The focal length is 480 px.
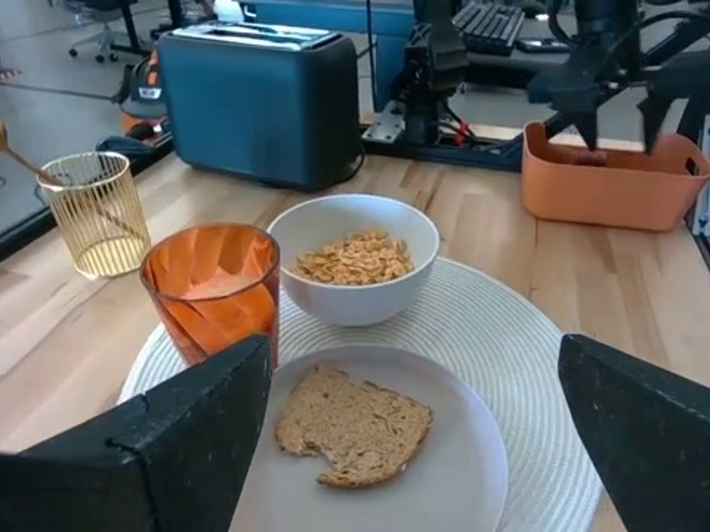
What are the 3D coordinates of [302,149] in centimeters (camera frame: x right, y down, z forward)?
(-6.4, -14.2, 59.1)

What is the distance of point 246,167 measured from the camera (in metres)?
0.638

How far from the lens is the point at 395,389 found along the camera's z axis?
1.172 feet

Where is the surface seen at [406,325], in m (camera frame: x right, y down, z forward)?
(0.045, 0.053, 0.423)

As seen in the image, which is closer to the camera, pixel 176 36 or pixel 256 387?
pixel 256 387

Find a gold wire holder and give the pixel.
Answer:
[96,215]

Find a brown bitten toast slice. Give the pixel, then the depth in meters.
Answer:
(351, 423), 0.328 meters

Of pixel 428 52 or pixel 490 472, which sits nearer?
pixel 490 472

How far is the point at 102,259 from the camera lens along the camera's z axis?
1.608 feet

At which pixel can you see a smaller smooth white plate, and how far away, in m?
[466,442], 0.319 m

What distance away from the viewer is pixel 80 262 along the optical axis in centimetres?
49.2

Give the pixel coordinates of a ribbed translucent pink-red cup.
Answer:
[212,284]

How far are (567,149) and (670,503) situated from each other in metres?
0.630

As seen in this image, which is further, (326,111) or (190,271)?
(326,111)

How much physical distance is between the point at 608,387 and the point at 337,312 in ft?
0.990

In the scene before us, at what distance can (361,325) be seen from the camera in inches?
16.71

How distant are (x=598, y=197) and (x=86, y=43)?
229.19 inches

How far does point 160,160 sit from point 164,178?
0.065 m

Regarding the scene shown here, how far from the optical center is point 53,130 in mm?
3183

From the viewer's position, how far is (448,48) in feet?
2.078

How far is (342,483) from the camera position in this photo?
29.5cm
